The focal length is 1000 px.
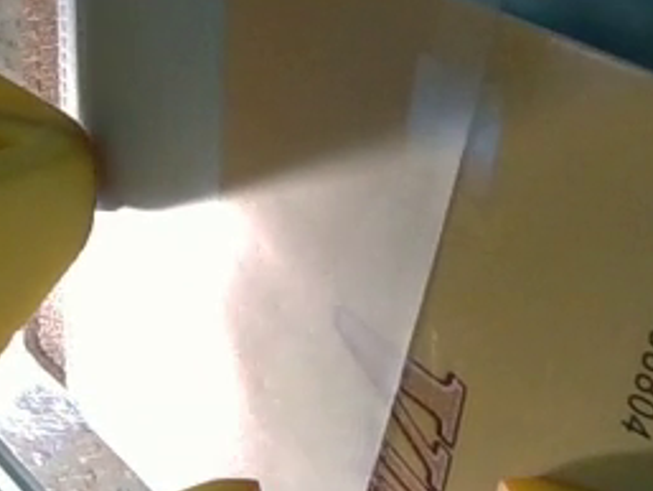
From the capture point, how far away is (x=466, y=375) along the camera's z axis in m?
0.093

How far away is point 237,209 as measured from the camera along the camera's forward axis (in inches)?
4.25

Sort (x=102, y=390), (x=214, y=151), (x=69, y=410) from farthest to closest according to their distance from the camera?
1. (x=69, y=410)
2. (x=102, y=390)
3. (x=214, y=151)

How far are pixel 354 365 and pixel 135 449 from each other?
56mm

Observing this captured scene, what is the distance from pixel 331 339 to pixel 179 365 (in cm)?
3.1

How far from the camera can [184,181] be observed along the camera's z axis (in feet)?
0.371

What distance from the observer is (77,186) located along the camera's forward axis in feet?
0.380

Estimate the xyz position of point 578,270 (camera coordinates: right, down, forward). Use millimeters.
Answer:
(20, 2, 80)

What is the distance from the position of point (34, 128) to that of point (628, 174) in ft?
0.225

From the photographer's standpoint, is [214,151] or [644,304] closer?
[644,304]

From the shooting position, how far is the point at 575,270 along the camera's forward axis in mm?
80

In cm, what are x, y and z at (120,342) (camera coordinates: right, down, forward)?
(-2.8, 1.3, 13.8)

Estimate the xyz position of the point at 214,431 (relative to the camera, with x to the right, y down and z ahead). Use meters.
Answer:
(-0.014, 0.023, 0.128)

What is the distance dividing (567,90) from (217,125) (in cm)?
4.3

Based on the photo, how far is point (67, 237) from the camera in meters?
0.118

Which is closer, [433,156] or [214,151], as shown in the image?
[433,156]

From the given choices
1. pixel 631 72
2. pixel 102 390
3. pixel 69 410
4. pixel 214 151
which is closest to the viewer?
pixel 631 72

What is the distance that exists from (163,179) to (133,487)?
80mm

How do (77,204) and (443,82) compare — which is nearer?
(443,82)

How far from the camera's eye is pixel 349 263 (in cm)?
9.9

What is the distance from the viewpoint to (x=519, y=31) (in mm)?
75

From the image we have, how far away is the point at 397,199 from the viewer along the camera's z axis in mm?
91
